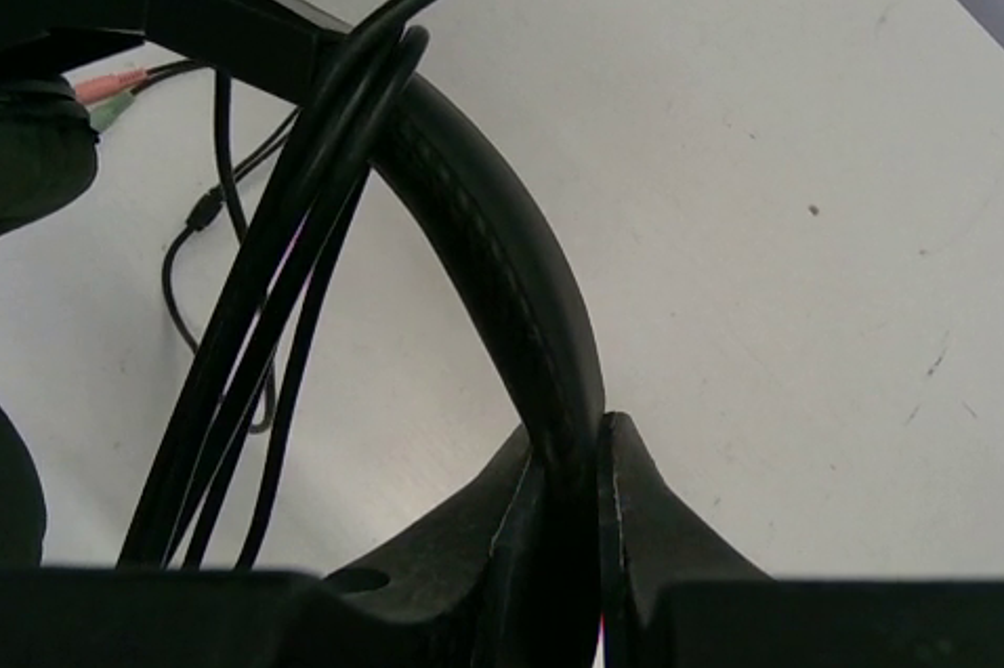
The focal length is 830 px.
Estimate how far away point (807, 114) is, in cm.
49.7
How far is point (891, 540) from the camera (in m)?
0.428
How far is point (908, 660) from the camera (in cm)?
3.2
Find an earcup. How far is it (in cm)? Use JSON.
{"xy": [17, 139], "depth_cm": 12.2}
